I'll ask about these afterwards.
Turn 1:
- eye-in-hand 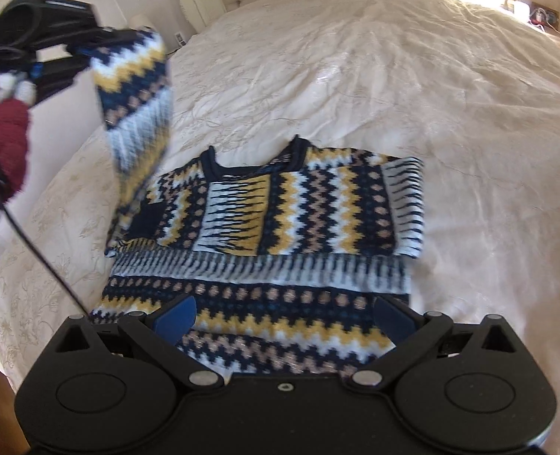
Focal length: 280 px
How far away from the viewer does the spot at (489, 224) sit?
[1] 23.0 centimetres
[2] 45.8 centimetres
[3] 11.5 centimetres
1
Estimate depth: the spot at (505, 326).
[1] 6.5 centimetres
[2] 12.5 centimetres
1
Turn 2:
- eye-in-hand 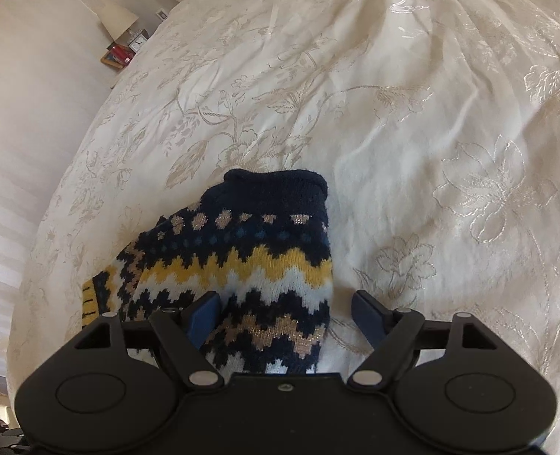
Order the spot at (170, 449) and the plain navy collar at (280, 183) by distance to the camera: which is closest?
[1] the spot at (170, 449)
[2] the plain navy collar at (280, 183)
1
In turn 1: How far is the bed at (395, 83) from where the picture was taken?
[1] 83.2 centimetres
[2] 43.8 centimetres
2
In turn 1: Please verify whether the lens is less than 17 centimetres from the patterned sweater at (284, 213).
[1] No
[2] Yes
1
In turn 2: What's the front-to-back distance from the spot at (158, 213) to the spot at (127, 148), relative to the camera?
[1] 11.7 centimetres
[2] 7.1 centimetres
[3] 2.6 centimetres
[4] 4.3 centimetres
1
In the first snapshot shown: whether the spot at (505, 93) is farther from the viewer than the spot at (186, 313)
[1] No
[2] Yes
2
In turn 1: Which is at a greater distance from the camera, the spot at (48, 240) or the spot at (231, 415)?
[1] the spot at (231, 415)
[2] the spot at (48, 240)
2
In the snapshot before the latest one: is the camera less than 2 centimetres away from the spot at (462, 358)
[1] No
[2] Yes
1
